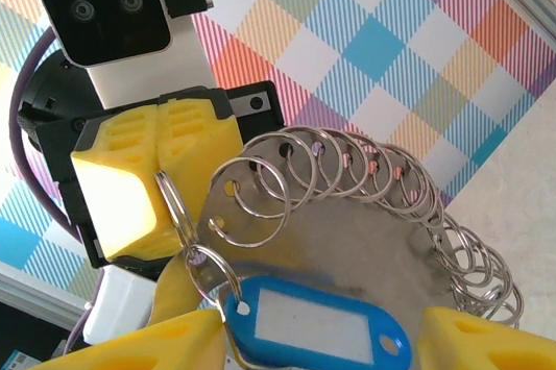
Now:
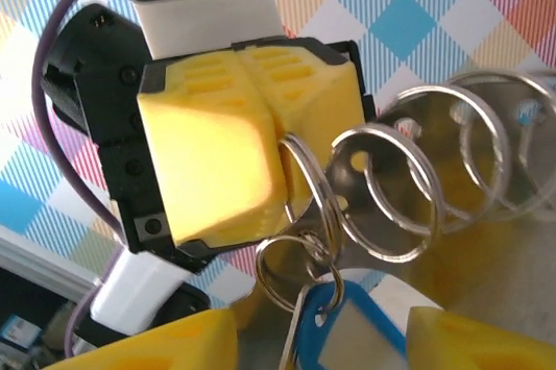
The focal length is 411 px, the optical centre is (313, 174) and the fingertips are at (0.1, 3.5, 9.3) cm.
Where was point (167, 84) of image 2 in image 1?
[95, 142]
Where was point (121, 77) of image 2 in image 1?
[73, 126]
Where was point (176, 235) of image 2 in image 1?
[106, 254]
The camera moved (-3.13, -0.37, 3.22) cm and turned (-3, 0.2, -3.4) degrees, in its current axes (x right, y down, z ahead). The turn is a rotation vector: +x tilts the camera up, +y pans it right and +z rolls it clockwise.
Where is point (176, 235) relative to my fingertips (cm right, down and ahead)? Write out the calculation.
In image 1: (106, 254)
Lens distortion: small
With the camera's turn undone = (106, 254) rotated by (3, -0.2, 3.4) degrees = (102, 220)
Parallax in x = 102 - 176 = -74 px
Pixels from centre = 102 - 313 = -211 px
Depth = (focal length · move right - pixels from centre · move ahead) / parallax = (411 · (-3.13) - (-211) · 3.22) / (-74) = (-1286.43 - (-679.42)) / (-74) = -607.01 / (-74) = 8.2 cm
Right of the camera = (x - centre x) · depth / focal length = (176 - 313) · 8.2 / 411 = -2.7 cm
Down from the camera = (y - centre y) · depth / focal length = (235 - 174) · 8.2 / 411 = 1.2 cm
From the fingertips = (right, down, depth) - fingertips = (-2.7, 1.2, 8.2) - (0.1, 3.5, 9.3) = (-2.8, -2.3, -1.1) cm
Between the fingers? no
